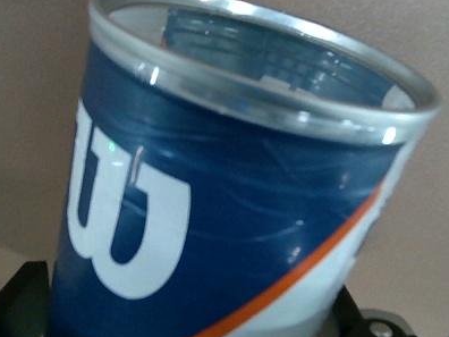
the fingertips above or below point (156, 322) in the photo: above
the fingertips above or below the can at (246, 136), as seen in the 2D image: below
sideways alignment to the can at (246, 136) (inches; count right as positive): 0.7
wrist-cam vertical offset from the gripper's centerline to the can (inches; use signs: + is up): 2.5
